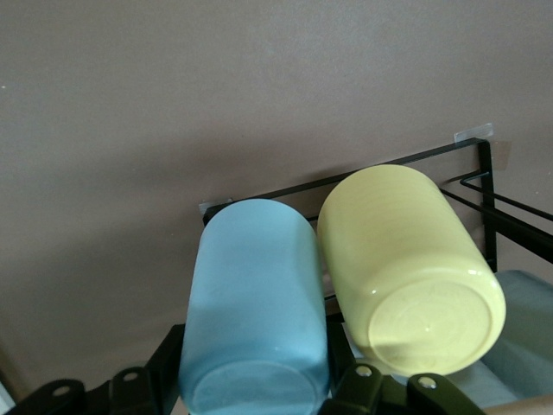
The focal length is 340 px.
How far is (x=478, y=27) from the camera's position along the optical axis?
0.240 metres

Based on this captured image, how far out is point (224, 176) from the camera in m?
0.264

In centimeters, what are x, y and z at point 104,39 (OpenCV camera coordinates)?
(-12.1, -11.9, 22.9)

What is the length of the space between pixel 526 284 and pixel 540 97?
153 millimetres

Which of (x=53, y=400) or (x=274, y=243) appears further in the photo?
(x=274, y=243)

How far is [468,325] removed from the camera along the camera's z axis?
0.120m

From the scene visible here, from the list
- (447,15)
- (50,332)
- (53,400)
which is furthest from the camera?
(50,332)

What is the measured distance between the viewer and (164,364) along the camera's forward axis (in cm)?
12.5

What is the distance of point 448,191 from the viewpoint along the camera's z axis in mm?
277

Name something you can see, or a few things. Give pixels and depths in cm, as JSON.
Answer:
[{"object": "yellow cup", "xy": [406, 269], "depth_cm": 11.5}, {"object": "blue cup", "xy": [254, 303], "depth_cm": 12.9}]

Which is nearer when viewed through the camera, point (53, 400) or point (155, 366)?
point (53, 400)

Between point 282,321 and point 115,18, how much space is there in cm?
22.9

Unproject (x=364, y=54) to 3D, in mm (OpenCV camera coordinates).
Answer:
(62, -114, 241)

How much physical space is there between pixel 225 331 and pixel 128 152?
186mm

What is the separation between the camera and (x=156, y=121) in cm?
24.8

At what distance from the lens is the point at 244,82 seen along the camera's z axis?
24.3cm

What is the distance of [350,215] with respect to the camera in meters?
0.158

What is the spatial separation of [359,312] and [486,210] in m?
0.204
